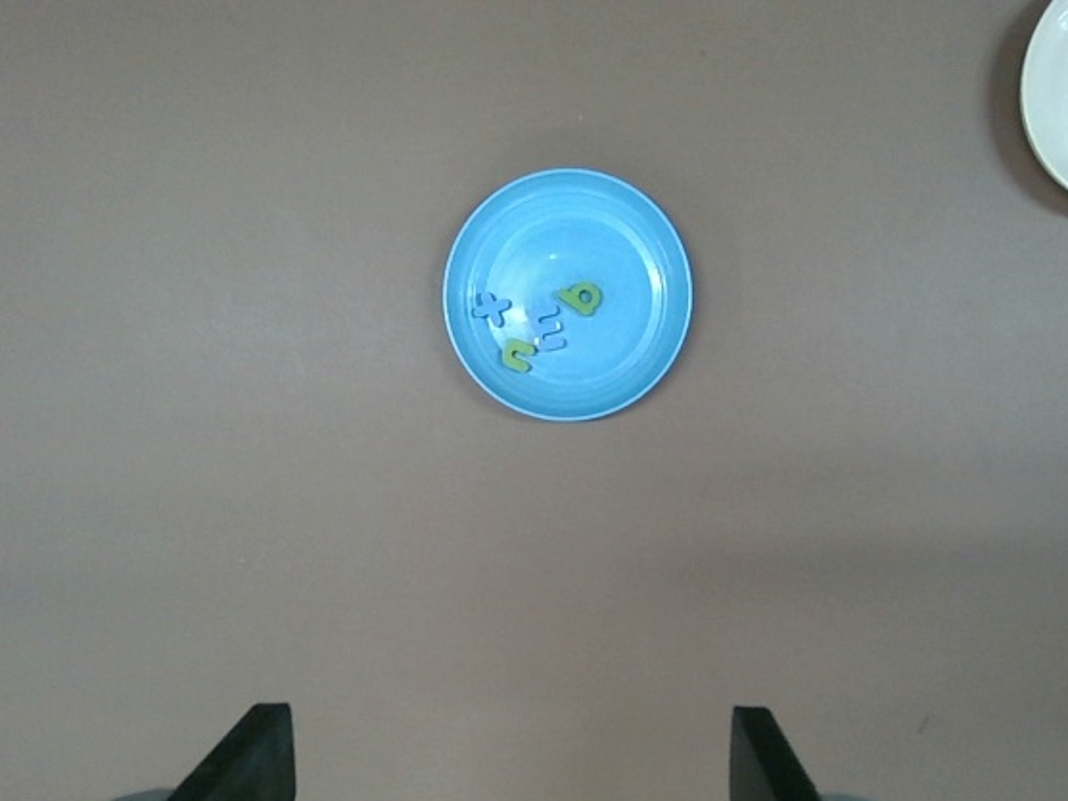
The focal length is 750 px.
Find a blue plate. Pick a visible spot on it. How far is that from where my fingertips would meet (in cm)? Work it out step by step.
Where the fingertips would meet: at (511, 749), depth ≈ 16.4 cm
Blue plate: at (566, 296), depth ≈ 61.2 cm
Forward = object depth - fingertip depth = 61.2 - 16.4 = 44.8 cm
Right of the fingertips ≈ 1.7 cm
Down from the fingertips ≈ -20.4 cm
Total distance = sqrt(forward^2 + right^2 + down^2) = sqrt(44.8^2 + 1.7^2 + (-20.4)^2) = 49.3 cm
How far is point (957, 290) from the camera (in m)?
0.611
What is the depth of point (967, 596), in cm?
64.1
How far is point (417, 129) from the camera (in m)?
0.604
